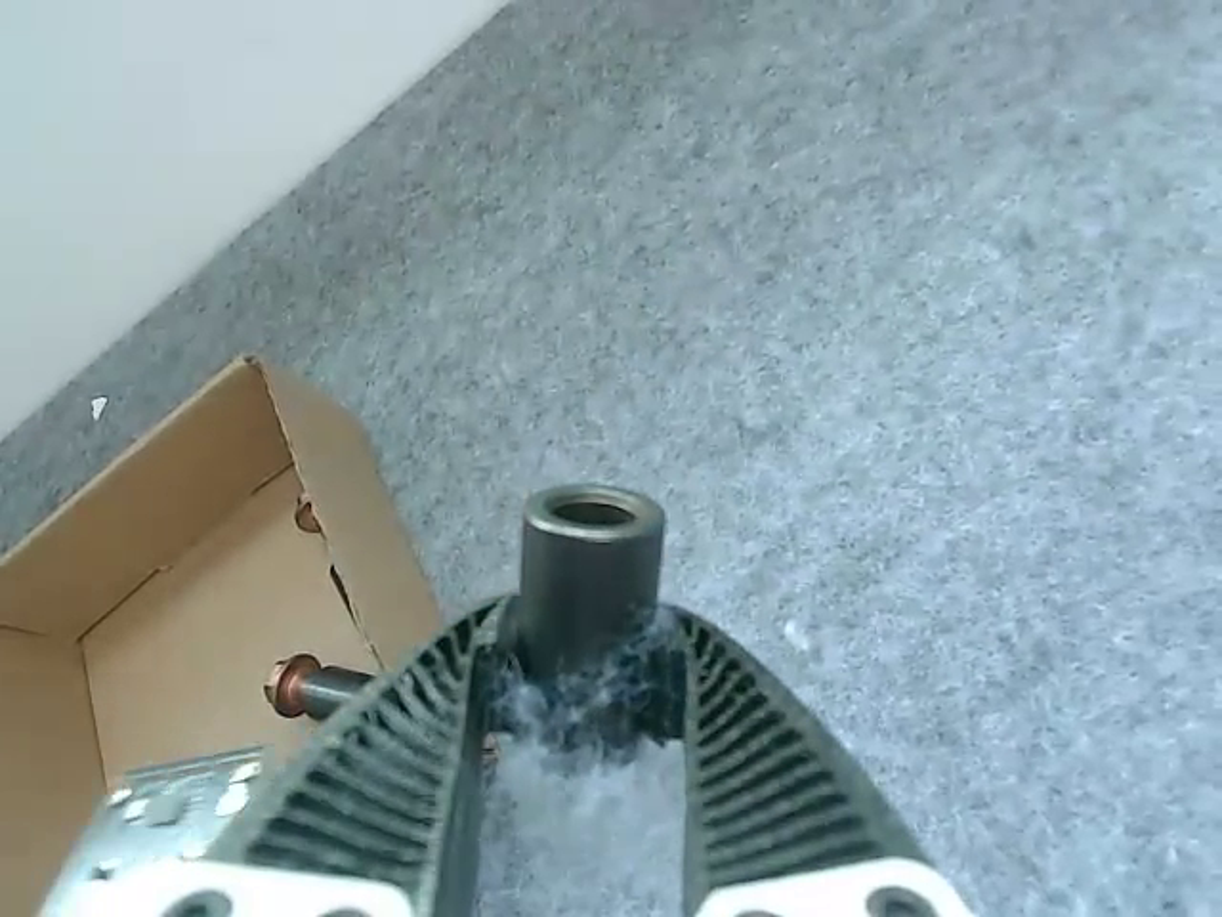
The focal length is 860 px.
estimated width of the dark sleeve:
0.018m
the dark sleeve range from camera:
0.107m
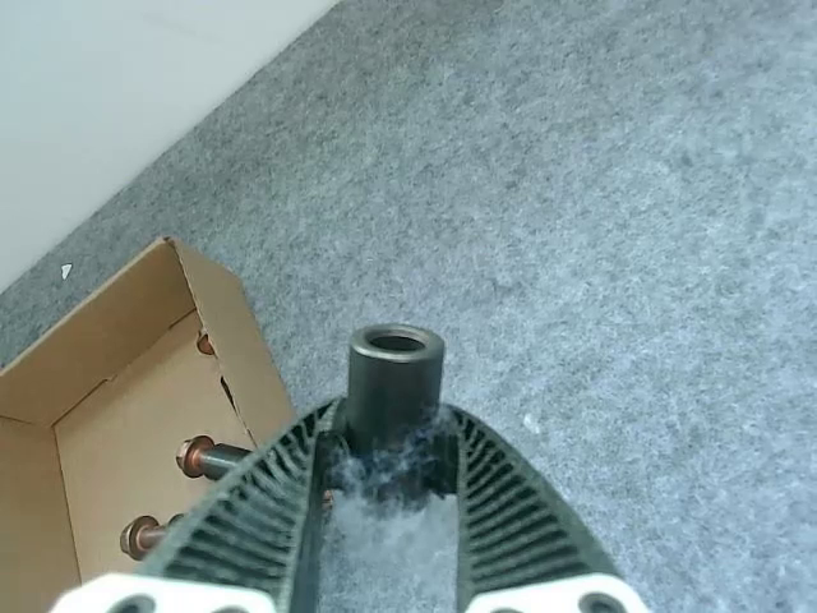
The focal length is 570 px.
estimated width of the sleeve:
0.018m
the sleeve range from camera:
0.107m
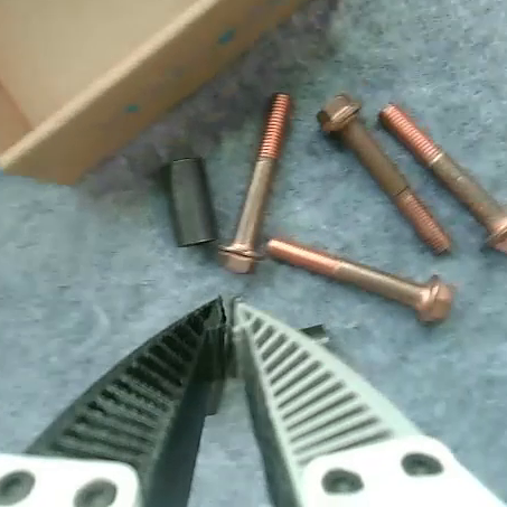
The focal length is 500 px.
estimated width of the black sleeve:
0.015m
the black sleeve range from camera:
0.202m
